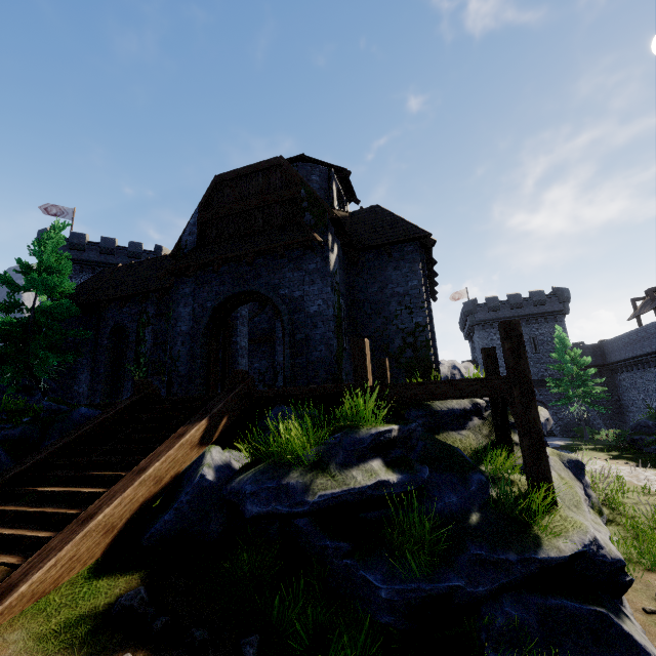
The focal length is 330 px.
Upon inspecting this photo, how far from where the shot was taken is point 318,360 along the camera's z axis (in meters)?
10.2

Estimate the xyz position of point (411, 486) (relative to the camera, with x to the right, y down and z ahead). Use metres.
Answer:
(1.25, 2.37, 4.92)

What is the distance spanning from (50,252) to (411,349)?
17.7 metres

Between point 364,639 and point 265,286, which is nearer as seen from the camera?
point 364,639

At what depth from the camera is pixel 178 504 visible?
463cm

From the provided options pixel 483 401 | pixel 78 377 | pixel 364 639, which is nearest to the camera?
pixel 364 639

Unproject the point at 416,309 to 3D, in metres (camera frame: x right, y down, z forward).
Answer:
(3.41, -0.73, 12.62)

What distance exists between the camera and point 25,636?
124 inches

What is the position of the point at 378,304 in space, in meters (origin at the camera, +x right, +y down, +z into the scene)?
(2.03, -0.92, 13.13)

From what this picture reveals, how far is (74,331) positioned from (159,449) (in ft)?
44.8

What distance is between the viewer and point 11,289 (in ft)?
49.8

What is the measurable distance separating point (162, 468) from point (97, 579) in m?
1.57

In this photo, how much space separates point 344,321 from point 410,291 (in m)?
2.95

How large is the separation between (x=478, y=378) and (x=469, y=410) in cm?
368

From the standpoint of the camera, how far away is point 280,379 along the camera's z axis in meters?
19.5

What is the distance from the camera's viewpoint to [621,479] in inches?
580

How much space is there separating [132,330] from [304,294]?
1130cm

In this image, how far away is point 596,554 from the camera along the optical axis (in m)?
4.76

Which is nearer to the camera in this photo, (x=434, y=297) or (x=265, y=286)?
(x=265, y=286)

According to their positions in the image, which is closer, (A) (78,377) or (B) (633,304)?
(A) (78,377)

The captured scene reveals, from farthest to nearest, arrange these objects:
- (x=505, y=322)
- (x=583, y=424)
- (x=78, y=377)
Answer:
1. (x=583, y=424)
2. (x=78, y=377)
3. (x=505, y=322)

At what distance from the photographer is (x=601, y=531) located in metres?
8.09

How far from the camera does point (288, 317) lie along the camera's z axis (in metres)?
10.6
